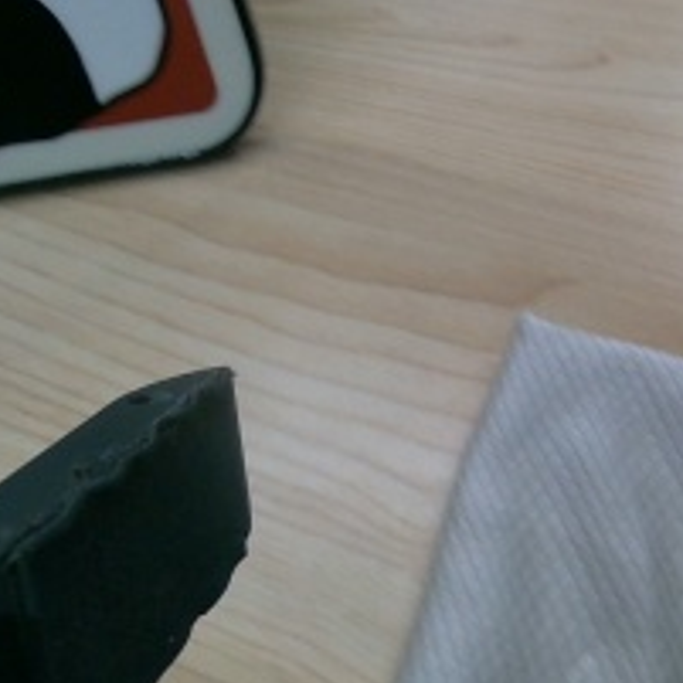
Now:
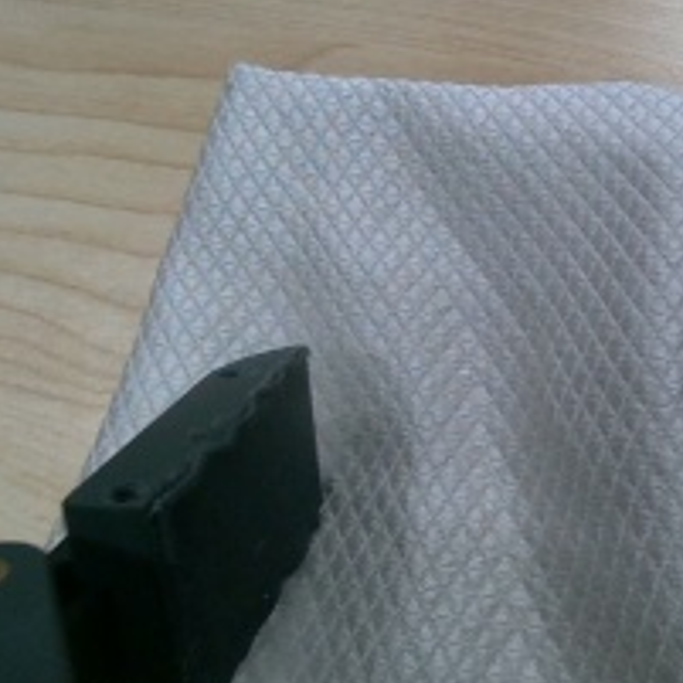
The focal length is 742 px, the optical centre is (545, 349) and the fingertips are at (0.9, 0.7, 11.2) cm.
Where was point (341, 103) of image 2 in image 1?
[603, 359]
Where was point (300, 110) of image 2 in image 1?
[573, 361]
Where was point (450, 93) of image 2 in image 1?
[680, 365]
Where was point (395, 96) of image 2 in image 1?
[641, 360]
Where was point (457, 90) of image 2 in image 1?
out of view
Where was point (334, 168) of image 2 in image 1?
[594, 409]
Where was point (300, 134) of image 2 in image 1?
[572, 379]
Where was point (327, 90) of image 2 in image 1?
[594, 347]
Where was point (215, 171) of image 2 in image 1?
[509, 399]
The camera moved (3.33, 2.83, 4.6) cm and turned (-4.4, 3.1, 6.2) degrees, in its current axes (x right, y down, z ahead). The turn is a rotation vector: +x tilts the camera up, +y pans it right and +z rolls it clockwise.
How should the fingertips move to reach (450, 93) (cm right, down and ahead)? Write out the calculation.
Match in image 1: (680, 365)
Lens distortion: small
Corrected for the turn = (680, 365) rotated by (4.4, -3.1, -6.2) degrees = (637, 296)
Parallax in y = 296 - 93 = 203 px
Pixels from centre = 296 - 349 = -53 px
Depth = (focal length * move down - pixels from centre * move ahead) / parallax = (742 * 2.83 - (-53) * 4.6) / 203 = (2099.86 - (-243.8)) / 203 = 2343.66 / 203 = 11.5 cm
Right of the camera = (x - centre x) * depth / focal length = (450 - 545) * 11.5 / 742 = -1.5 cm
Down from the camera = (y - centre y) * depth / focal length = (93 - 349) * 11.5 / 742 = -4.0 cm
Offset = (right, down, depth) - fingertips = (-1.5, -4.0, 11.5) - (0.9, 0.7, 11.2) = (-2.4, -4.7, 0.3) cm
Between the fingers? no
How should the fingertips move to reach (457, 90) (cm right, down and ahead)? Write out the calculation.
Match in image 1: out of view, so can't triangulate
Depth ≈ 12.3 cm
Right of the camera = (x - centre x) * depth / focal length = (457 - 545) * 12.3 / 742 = -1.5 cm
Down from the camera = (y - centre y) * depth / focal length = (90 - 349) * 12.3 / 742 = -4.3 cm
Offset = (right, down, depth) - fingertips = (-1.5, -4.3, 12.3) - (0.9, 0.7, 11.2) = (-2.4, -5.0, 1.1) cm
Between the fingers? no
